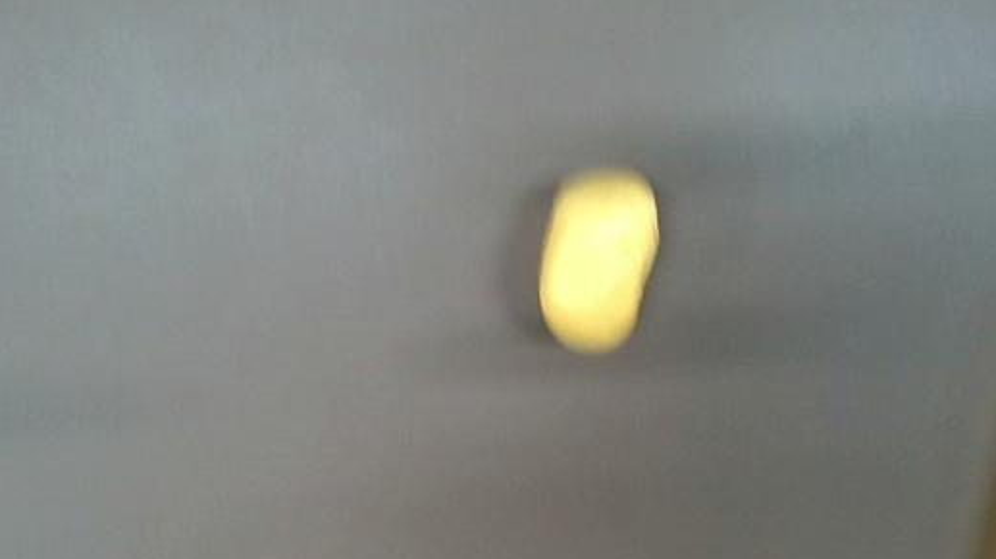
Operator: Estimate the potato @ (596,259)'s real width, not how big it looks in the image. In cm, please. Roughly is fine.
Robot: Around 6 cm.
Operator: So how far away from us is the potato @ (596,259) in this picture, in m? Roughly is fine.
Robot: Around 0.37 m.
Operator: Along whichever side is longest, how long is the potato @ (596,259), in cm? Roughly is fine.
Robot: Around 10 cm.
